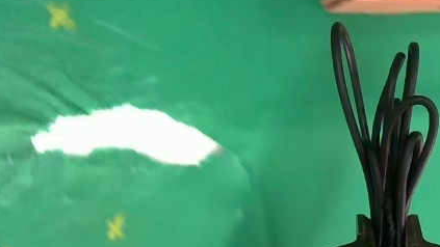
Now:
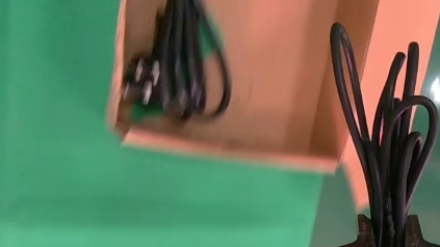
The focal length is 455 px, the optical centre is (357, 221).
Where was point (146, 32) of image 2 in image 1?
out of view
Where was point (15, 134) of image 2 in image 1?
[244, 32]
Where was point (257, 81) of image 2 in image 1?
out of view
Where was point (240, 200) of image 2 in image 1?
out of view
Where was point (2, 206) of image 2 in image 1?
[248, 111]
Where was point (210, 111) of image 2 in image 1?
out of view
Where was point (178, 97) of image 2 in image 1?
out of view
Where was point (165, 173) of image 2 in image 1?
[385, 52]
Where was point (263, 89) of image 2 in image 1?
out of view
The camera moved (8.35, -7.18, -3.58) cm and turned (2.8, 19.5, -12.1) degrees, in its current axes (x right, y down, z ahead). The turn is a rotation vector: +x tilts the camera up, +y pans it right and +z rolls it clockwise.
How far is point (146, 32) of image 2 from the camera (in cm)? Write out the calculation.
Match in image 1: out of view, so can't triangulate
Depth ≈ 31.7 cm
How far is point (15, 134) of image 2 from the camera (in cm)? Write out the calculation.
Match in image 1: (244, 32)
Lens distortion: too large to triangulate
Depth ≈ 29.0 cm
